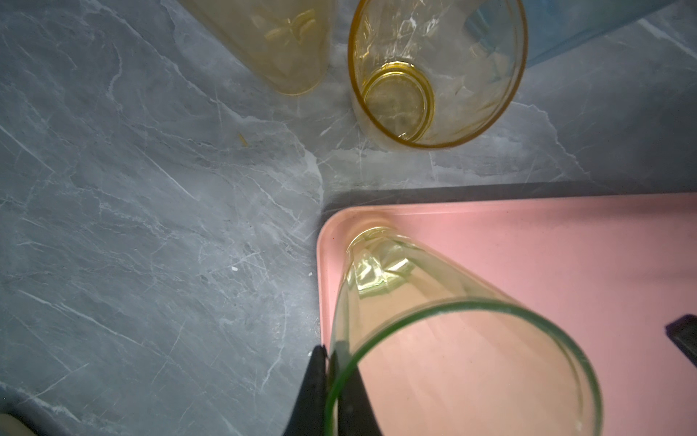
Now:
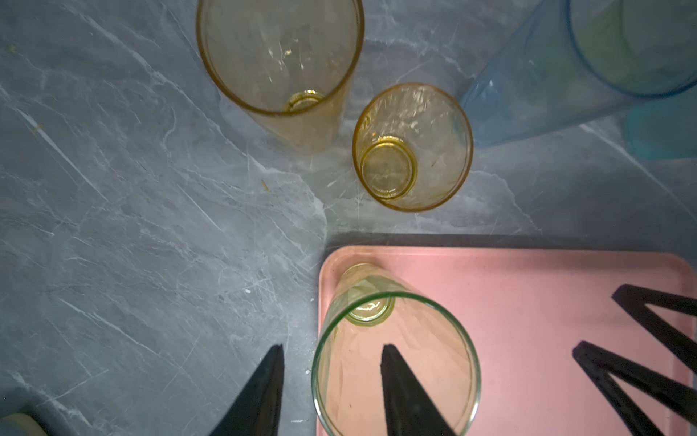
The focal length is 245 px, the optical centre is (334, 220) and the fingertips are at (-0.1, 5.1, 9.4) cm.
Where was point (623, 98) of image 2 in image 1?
out of view
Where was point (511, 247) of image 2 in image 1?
[551, 196]
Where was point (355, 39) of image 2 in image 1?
out of view
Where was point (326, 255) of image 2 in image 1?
[324, 220]
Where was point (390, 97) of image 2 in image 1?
out of view
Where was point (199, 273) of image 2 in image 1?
[175, 251]
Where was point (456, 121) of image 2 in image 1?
[496, 8]
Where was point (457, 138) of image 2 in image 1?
[497, 41]
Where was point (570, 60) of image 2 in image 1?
out of view
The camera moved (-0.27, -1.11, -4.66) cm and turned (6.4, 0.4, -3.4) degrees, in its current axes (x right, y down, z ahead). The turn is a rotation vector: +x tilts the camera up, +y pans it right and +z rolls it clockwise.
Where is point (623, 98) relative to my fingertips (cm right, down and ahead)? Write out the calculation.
In image 1: out of view, so can't triangulate
Depth by eye ≈ 11.9 cm
Right of the camera ≈ 14.1 cm
Down from the camera ≈ -5.5 cm
Offset = (right, down, depth) − fingertips = (14.1, -5.5, 11.9) − (-0.1, 5.1, 9.4) = (14.2, -10.6, 2.5) cm
If I closed now, would that point be between the fingertips? no
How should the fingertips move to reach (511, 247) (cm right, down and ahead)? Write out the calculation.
In image 1: (551, 196)
Lens distortion: small
Without the rotation = (551, 196) rotated by (-6.4, -0.4, 3.4) degrees = (548, 236)
Disparity in x = 548 − 511 = 37 px
Pixels from centre = 548 − 334 = 214 px
Depth = (focal length × move right − pixels from centre × move ahead) ÷ disparity = (245 × (-0.27) − 214 × (-4.66)) ÷ 37 = (-66.15 − (-997.24)) ÷ 37 = 931.09 ÷ 37 = 25.2 cm
Right of the camera ≈ 18.3 cm
Down from the camera ≈ 2.6 cm
Offset = (right, down, depth) − fingertips = (18.3, 2.6, 25.2) − (-0.1, 5.1, 9.4) = (18.4, -2.5, 15.8) cm
If I closed now, would that point be between the fingertips? no
